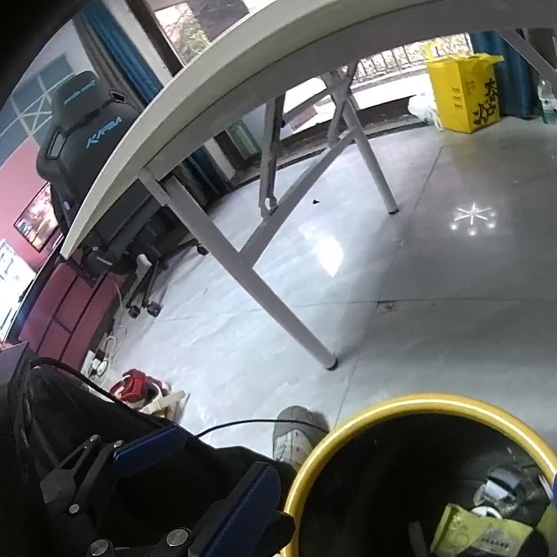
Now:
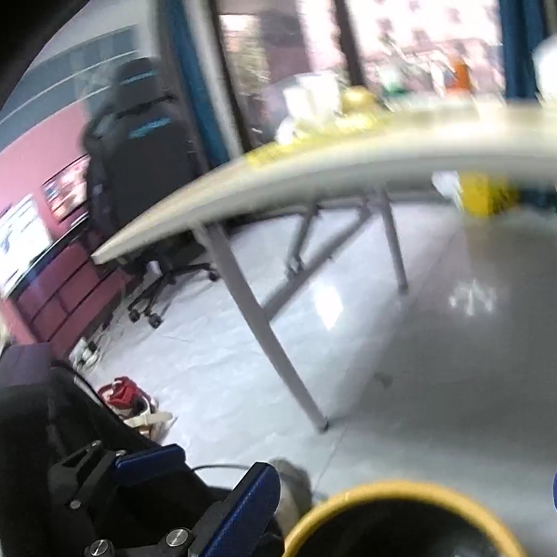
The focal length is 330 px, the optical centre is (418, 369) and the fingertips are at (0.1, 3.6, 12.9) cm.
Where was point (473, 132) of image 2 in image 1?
out of view
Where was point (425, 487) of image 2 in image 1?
[441, 398]
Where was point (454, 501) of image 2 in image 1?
[476, 408]
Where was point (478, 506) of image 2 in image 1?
[503, 413]
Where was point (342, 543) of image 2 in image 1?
[364, 480]
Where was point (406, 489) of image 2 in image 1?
[421, 402]
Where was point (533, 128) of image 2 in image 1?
out of view
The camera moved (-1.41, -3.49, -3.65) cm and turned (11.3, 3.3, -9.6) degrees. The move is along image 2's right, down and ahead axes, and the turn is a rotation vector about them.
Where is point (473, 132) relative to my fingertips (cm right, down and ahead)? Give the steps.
Match in image 1: out of view, so can't triangulate
Estimated depth: about 12.2 cm
Right of the camera: about 2.6 cm
Down from the camera: about -11.0 cm
From the fingertips = (right, down, depth) - fingertips = (2.6, -11.0, 12.2) - (0.1, 3.6, 12.9) = (2.5, -14.6, -0.7) cm
Between the fingers? no
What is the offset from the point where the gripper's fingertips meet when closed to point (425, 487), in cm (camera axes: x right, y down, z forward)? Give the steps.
Match in image 1: (441, 398)
Lens distortion: too large to triangulate
Estimated depth: about 29.0 cm
Right of the camera: about 0.6 cm
Down from the camera: about 10.8 cm
From the fingertips = (right, down, depth) - fingertips = (0.6, 10.8, 29.0) - (0.1, 3.6, 12.9) = (0.5, 7.2, 16.1) cm
Between the fingers? no
